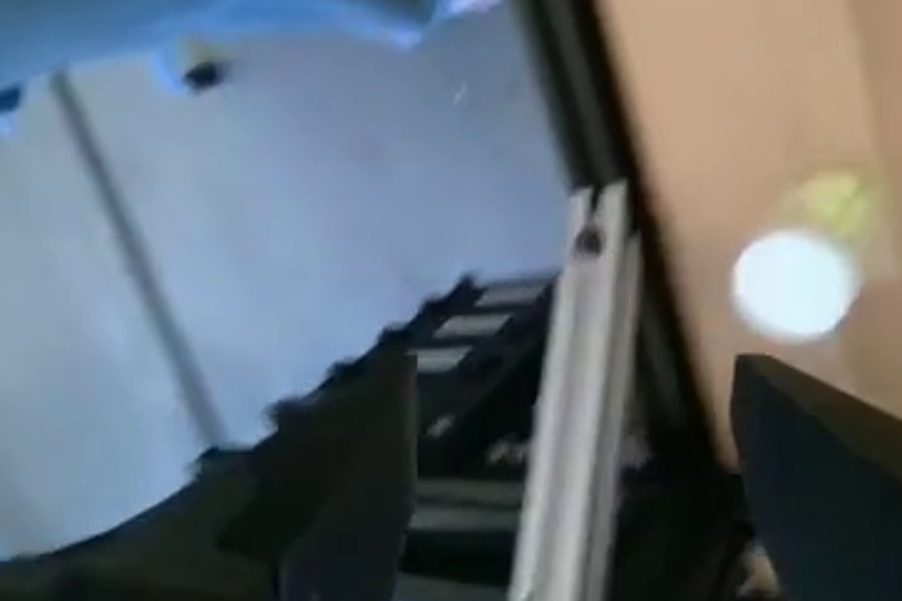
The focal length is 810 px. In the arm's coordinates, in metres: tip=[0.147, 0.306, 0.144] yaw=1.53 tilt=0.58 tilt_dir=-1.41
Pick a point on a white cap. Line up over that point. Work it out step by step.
White cap: pixel (796, 274)
Where the gripper would land: (853, 104)
Gap right in the image ≈ 0.006 m, after correcting for the viewing angle (in raw pixels, the point is left of the landing spot)
Gap up in the image ≈ -0.022 m
Image right, in the arm's axes = (cos(yaw), sin(yaw)) = (cos(1.53), sin(1.53)) = (0.041, 0.999)
Image up, in the arm's axes = (-sin(yaw), cos(yaw)) = (-0.999, 0.041)
Move = gap right × image right + gap up × image up = 0.006 × (0.041, 0.999) + (-0.022) × (-0.999, 0.041) = (0.022, 0.005) m
Target = tip + move = (0.147, 0.306) + (0.022, 0.005) = (0.169, 0.311) m
Length of the move = √(0.022² + 0.005²) = 0.023 m
Lined up already (within 0.02 m)? 0.023 ≥ 0.02, so no
